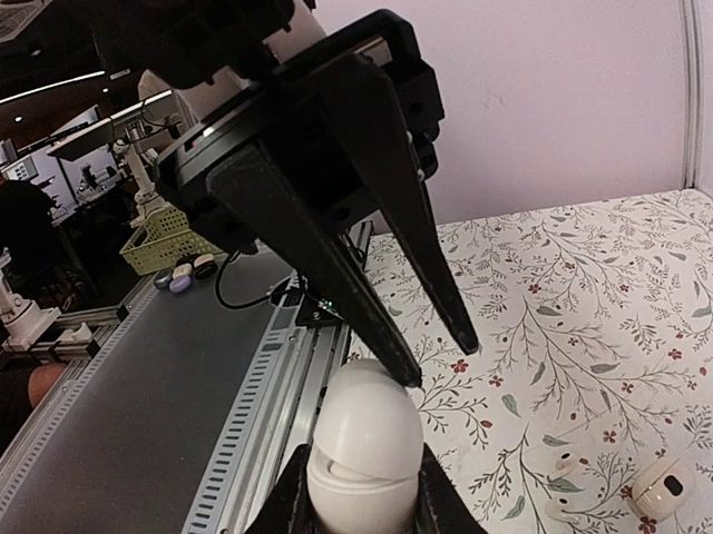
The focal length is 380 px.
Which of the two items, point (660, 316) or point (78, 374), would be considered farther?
point (78, 374)

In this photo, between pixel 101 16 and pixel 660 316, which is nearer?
pixel 101 16

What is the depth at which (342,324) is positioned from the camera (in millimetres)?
512

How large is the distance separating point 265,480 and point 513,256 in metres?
0.451

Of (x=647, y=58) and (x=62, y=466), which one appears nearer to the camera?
(x=62, y=466)

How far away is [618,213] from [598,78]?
0.839 ft

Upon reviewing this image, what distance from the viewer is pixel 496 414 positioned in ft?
1.076

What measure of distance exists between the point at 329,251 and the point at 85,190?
409.6cm

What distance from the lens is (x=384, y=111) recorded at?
9.1 cm

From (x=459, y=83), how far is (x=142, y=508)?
77.4cm

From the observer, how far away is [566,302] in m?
0.428

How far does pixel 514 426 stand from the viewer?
310 millimetres

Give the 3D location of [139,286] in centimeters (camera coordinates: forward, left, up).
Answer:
(81.4, 52.7, -5.2)

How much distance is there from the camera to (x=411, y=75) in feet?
0.396

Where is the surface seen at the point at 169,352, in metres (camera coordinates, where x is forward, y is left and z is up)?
(0.548, 0.302, -0.140)

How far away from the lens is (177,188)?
0.353 feet

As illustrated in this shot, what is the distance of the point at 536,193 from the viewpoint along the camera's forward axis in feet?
2.255

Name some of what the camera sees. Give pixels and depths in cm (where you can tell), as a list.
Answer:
- small white case (657, 490)
- white egg-shaped charging case (368, 412): 7.2 cm
